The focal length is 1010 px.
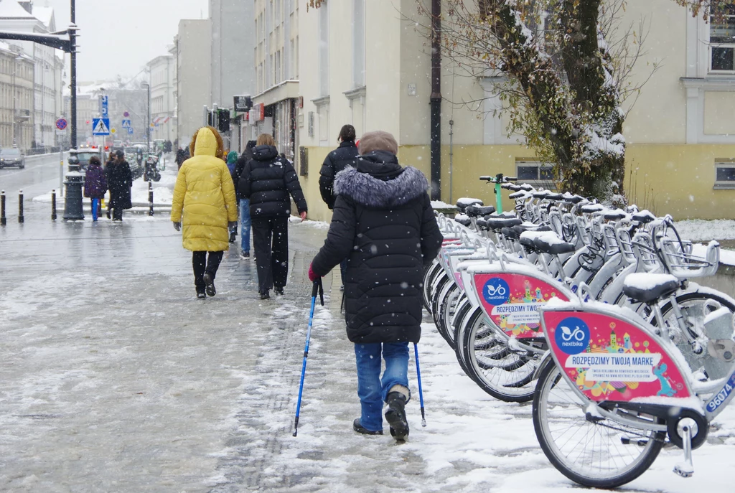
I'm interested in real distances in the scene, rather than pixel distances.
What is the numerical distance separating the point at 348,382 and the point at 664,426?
3.03 m

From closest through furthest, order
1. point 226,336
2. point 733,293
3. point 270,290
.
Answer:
point 733,293 → point 226,336 → point 270,290

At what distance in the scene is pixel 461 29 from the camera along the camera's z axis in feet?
48.6

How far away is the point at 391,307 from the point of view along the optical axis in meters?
5.65

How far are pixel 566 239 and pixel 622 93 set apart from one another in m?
5.75

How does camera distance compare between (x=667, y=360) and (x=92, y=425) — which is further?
(x=92, y=425)

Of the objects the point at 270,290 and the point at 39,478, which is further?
the point at 270,290

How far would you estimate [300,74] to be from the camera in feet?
90.3

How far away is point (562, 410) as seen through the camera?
193 inches

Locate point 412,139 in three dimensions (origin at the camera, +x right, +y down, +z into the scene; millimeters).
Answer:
(720, -1718, 16234)

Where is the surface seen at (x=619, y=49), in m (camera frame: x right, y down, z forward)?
(3.94, -3.08, 15.79)

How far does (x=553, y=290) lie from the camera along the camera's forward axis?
619 centimetres

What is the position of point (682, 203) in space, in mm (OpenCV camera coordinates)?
(5230, -716, 16797)

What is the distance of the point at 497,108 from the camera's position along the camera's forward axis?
15961mm

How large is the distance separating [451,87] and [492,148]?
119cm

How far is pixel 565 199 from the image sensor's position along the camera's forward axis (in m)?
8.37

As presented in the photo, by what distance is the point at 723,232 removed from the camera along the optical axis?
15180 mm

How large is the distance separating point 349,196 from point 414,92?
425 inches

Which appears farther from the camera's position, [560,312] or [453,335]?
[453,335]

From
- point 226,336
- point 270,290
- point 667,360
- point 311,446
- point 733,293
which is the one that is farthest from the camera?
point 270,290

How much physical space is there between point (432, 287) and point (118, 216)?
17181 mm

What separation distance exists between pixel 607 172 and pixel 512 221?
138 inches

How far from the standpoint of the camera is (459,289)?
25.0ft
